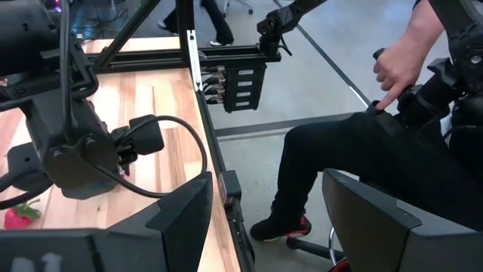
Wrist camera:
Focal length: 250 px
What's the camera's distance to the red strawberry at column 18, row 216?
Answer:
13.7 in
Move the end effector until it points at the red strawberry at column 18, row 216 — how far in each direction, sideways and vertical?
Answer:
13.2 in left / 6.6 in down
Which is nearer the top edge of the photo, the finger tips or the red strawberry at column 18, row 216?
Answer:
the finger tips
